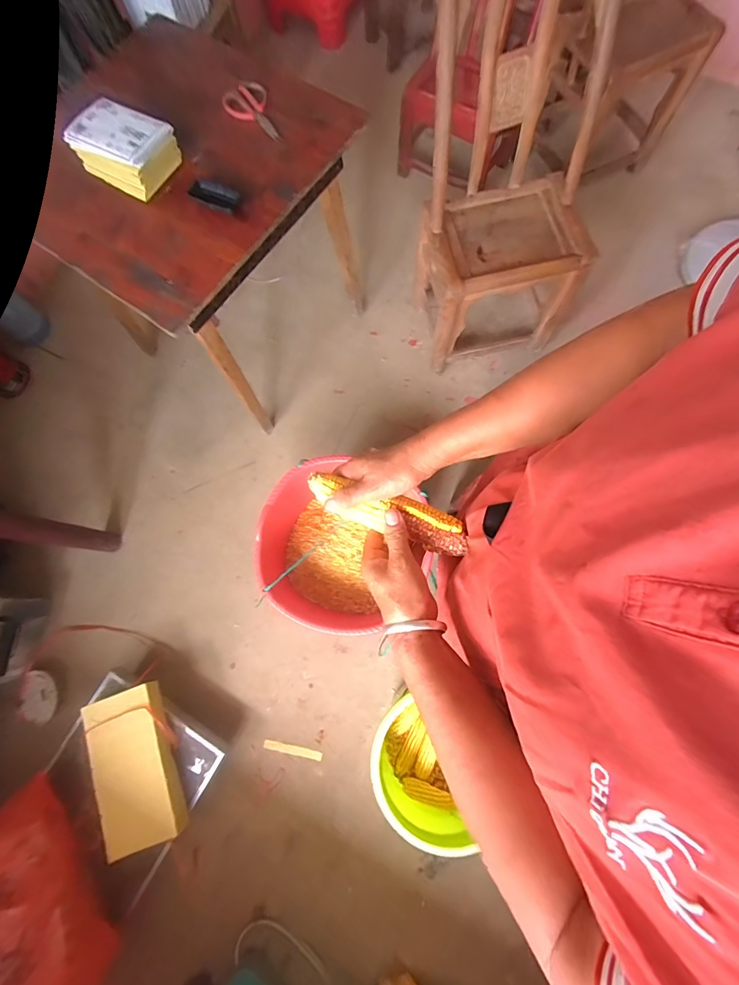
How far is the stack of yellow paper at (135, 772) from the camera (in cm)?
107.3
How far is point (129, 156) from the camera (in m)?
0.80
